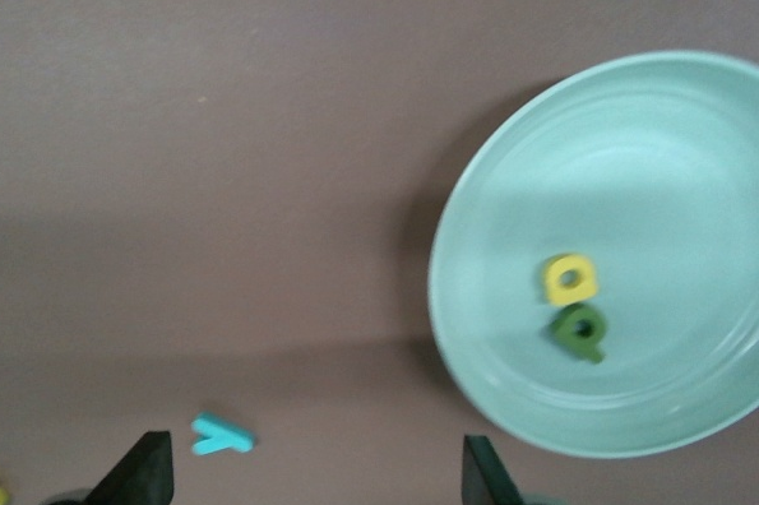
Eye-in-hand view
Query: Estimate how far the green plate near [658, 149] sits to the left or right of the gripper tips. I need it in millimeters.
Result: Right by 158 millimeters.
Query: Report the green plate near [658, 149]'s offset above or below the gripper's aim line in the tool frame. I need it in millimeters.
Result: Up by 107 millimeters.
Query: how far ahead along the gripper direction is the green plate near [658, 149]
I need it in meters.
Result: 0.083 meters.
